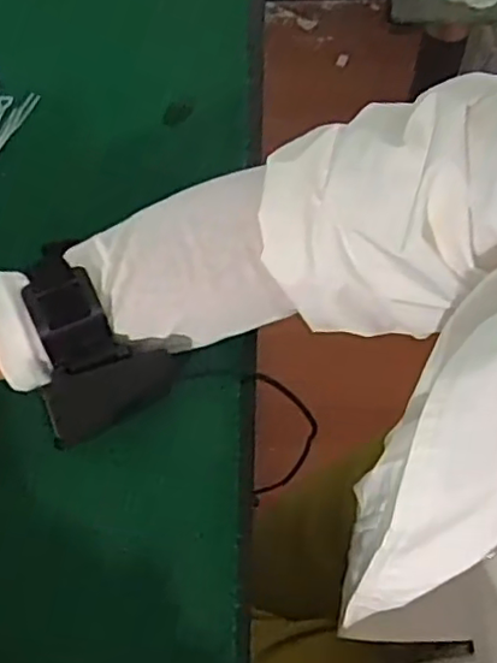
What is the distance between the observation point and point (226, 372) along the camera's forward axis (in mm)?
420

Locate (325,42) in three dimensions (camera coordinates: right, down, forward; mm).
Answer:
(163, -612, 1546)

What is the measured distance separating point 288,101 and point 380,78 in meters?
0.205

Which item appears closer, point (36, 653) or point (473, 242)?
point (473, 242)

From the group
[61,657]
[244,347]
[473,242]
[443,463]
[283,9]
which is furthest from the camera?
[283,9]

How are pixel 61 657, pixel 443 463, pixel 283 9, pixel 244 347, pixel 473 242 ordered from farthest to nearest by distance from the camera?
1. pixel 283 9
2. pixel 244 347
3. pixel 61 657
4. pixel 473 242
5. pixel 443 463

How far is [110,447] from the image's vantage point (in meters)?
0.396

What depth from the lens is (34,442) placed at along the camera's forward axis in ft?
1.309

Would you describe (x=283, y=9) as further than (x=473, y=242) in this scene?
Yes

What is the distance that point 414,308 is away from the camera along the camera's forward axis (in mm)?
392

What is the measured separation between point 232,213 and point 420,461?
0.183 m

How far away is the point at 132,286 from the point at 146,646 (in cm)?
18.1

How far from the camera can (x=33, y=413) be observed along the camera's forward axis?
40.1cm

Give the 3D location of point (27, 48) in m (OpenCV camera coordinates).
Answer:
(-0.225, -0.287, 0.739)

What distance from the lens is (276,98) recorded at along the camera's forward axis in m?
1.466

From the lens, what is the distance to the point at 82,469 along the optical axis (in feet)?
1.299

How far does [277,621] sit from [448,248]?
1.110 ft

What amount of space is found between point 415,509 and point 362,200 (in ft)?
0.505

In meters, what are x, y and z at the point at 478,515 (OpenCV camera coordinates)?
(0.086, 0.068, 0.278)

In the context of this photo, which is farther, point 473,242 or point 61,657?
point 61,657

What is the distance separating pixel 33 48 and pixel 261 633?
0.588 meters

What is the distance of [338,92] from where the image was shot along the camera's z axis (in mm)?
1501

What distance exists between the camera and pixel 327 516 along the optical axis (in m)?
0.577
